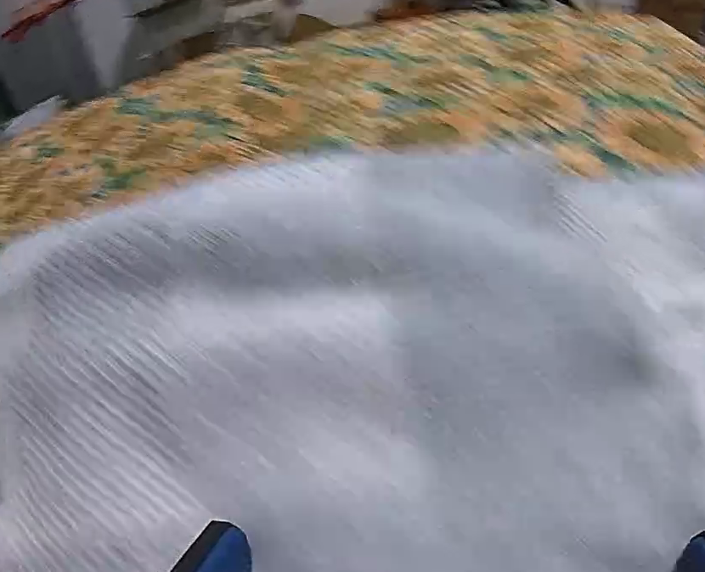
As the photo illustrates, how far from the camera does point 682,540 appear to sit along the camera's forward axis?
0.093 meters

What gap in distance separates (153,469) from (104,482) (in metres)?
0.015

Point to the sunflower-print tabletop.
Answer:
(374, 81)

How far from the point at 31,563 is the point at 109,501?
30 mm

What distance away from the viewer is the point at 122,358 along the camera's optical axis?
0.406 ft

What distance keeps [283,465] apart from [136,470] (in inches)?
1.48

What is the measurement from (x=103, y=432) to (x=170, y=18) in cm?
219.1

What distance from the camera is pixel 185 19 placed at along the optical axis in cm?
186.3

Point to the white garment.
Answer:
(391, 395)

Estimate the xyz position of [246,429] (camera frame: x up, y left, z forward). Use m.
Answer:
(-0.032, 0.025, 0.115)

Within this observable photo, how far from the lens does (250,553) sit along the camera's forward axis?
0.101 meters

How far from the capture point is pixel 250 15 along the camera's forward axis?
192.4 cm

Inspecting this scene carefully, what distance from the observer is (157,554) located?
103mm

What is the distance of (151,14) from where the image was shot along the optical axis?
1830 millimetres

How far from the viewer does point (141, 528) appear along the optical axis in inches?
4.16

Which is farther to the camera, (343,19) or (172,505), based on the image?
(343,19)

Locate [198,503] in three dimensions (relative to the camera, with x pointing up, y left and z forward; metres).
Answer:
(-0.047, 0.037, 0.108)

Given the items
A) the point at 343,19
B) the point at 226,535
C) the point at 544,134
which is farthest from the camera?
the point at 343,19

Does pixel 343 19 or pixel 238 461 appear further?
pixel 343 19
